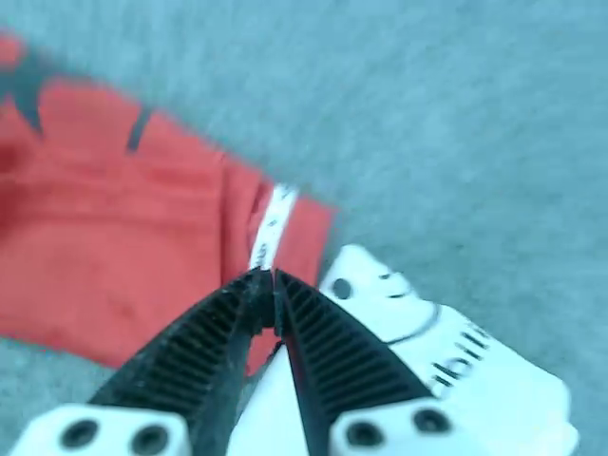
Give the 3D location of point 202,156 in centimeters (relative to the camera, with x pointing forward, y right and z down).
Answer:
(20.9, -4.6, -3.3)

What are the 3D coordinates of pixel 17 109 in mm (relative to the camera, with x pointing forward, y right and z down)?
(188, -122, -49)

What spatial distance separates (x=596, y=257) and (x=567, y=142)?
75 millimetres

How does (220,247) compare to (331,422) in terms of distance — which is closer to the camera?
(331,422)

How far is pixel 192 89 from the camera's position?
0.206m

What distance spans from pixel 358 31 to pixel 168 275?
15.7cm

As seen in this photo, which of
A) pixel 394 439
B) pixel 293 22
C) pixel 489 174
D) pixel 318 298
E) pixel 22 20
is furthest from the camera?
pixel 489 174

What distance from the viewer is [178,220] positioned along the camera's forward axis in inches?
8.19

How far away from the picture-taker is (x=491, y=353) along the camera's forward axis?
230 mm

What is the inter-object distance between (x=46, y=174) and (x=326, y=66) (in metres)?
0.143

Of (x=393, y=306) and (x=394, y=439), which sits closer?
(x=394, y=439)

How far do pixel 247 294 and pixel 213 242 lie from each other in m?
0.097

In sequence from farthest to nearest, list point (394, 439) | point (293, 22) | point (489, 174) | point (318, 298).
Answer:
point (489, 174), point (293, 22), point (318, 298), point (394, 439)

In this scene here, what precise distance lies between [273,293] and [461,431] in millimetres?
65

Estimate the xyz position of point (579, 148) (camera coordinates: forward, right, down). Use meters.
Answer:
(0.263, 0.171, -0.046)

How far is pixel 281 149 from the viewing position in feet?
0.719

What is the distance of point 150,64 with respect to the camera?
200mm

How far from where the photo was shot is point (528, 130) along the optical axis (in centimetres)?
25.3

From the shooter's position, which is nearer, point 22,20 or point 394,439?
point 394,439

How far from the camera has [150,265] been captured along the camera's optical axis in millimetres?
206

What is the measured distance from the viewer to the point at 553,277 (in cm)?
26.5

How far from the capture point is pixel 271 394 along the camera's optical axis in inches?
8.21
